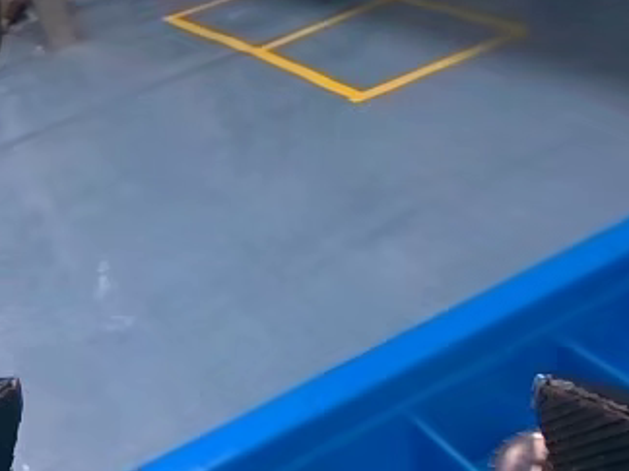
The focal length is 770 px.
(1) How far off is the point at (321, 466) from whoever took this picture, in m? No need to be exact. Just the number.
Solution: 0.21
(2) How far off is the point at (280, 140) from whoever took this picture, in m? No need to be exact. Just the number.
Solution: 0.52
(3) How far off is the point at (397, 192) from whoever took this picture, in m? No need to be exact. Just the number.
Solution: 0.45
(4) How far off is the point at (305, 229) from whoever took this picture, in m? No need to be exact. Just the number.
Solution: 0.43
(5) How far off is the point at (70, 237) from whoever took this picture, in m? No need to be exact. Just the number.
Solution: 0.45
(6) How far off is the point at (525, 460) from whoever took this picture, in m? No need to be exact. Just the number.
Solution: 0.22
